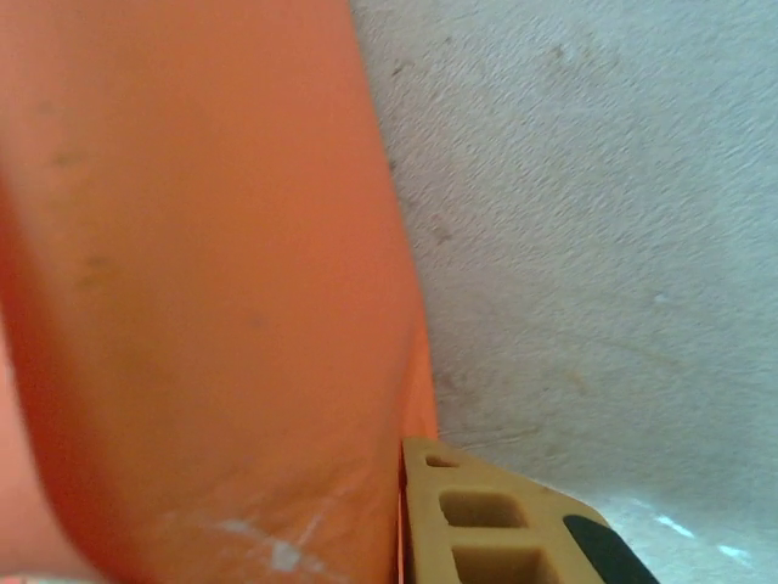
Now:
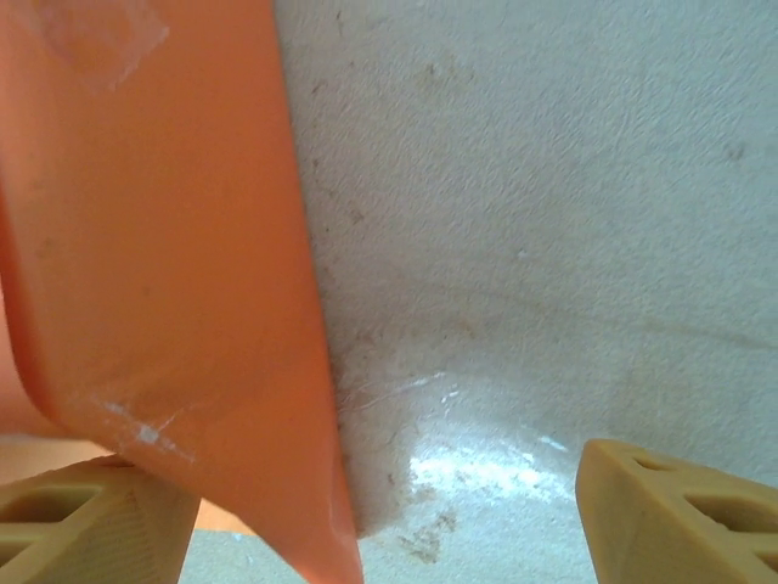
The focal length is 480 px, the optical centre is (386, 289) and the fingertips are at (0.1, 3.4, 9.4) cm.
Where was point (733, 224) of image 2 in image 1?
out of view
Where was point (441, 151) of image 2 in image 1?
[563, 160]
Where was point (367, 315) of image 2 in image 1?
[448, 354]
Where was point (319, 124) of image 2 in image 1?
[399, 116]
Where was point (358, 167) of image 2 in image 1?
[448, 173]
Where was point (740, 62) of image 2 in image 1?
out of view
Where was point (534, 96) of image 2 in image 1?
[703, 93]
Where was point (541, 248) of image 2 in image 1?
[689, 294]
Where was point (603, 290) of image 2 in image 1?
[771, 353]
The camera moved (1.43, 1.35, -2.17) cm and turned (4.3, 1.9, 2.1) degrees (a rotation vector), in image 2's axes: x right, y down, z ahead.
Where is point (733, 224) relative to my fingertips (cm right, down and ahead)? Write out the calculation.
Same point in image 1: out of view, so can't triangulate
Depth by eye ~ 8.9 cm
Right of the camera = (x - centre x) * depth / focal length = (733 - 386) * 8.9 / 480 = 6.4 cm
Down from the camera = (y - centre y) * depth / focal length = (224 - 289) * 8.9 / 480 = -1.2 cm
From the fingertips = (right, down, depth) - fingertips = (6.4, -1.2, 8.9) - (0.1, 3.4, 9.4) = (6.3, -4.6, -0.5) cm
If I closed now, would that point be between the fingertips? no
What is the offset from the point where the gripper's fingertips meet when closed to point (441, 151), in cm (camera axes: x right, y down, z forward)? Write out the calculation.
Same point in image 1: (563, 160)
Lens distortion: small
Without the rotation = (563, 160) rotated by (-4.3, -1.9, -2.1) degrees = (538, 193)
Shift in x = 538 - 441 = 97 px
Pixels from centre = 538 - 386 = 152 px
Depth = (focal length * move right - pixels from centre * move ahead) / shift = (480 * 1.43 - 152 * (-2.17)) / 97 = (686.4 - (-329.84)) / 97 = 1016.24 / 97 = 10.5 cm
Right of the camera = (x - centre x) * depth / focal length = (441 - 386) * 10.5 / 480 = 1.2 cm
Down from the camera = (y - centre y) * depth / focal length = (151 - 289) * 10.5 / 480 = -3.0 cm
From the fingertips = (right, down, depth) - fingertips = (1.2, -3.0, 10.5) - (0.1, 3.4, 9.4) = (1.1, -6.4, 1.1) cm
If I closed now, would that point be between the fingertips? no
